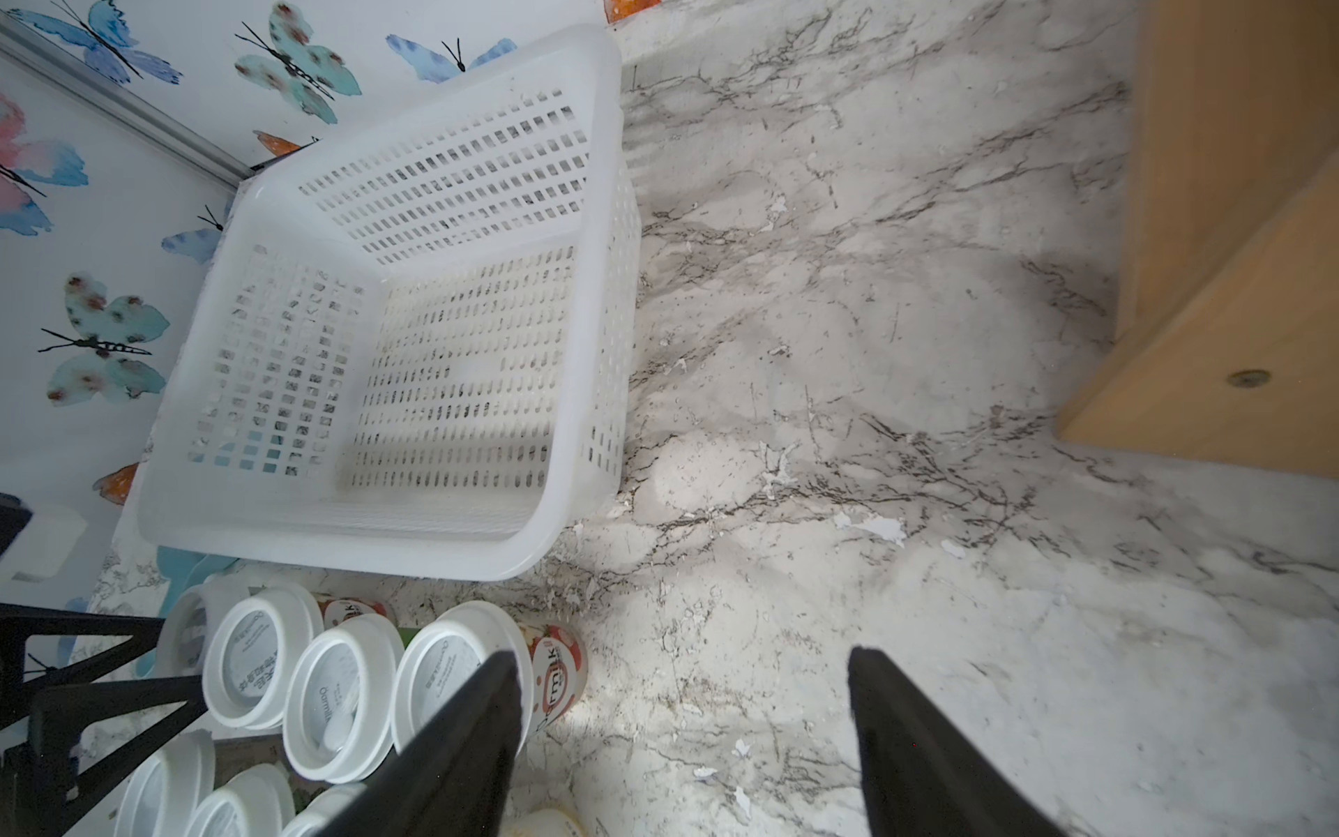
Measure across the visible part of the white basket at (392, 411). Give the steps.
Real span ≈ 26.3 cm
Edges: (371, 570), (413, 107)
Apparent span = √((413 − 371)² + (570 − 107)²) = 465 px
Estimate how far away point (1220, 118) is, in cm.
15.3
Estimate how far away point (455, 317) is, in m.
0.381
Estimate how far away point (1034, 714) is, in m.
0.187
